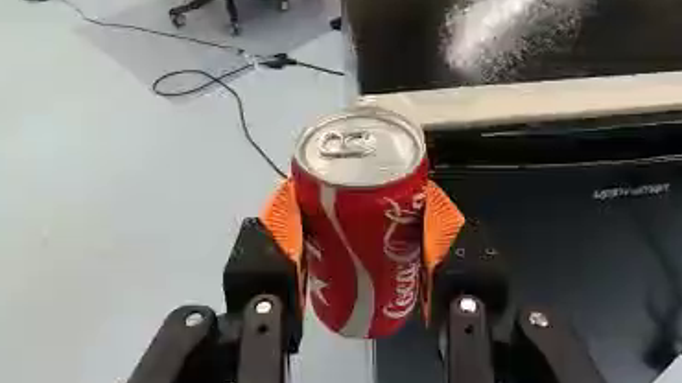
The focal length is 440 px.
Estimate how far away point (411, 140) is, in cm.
18.8
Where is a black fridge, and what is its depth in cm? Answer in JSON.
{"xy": [634, 142], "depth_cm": 38.3}
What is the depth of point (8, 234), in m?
1.258
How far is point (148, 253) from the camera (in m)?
1.193
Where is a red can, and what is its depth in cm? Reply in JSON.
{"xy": [360, 164], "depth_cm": 17.7}
